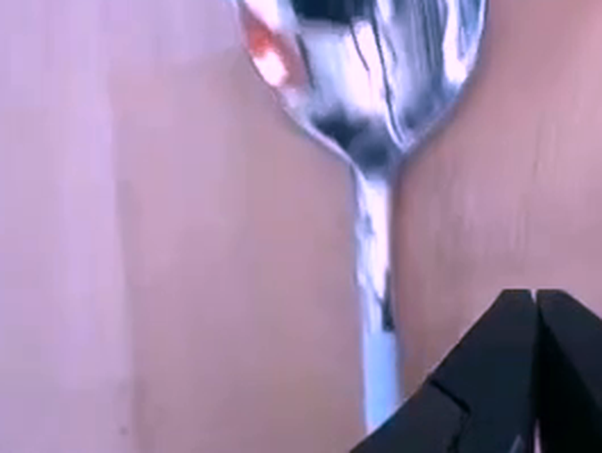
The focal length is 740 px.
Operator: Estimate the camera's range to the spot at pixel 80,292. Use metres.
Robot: 0.135 m
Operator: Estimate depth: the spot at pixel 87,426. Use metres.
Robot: 0.131 m
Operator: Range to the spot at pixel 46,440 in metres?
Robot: 0.132 m
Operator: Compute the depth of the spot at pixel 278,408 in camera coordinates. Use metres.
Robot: 0.123 m
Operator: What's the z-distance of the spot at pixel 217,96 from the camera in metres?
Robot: 0.135 m
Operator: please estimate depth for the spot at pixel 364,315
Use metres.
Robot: 0.119 m
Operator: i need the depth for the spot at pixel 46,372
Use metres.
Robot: 0.134 m
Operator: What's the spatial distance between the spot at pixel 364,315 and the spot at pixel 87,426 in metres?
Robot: 0.049 m
